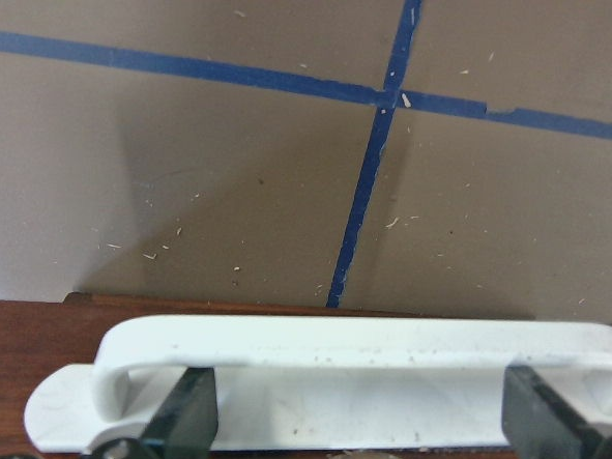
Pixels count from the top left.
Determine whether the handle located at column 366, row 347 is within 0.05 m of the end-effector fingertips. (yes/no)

yes

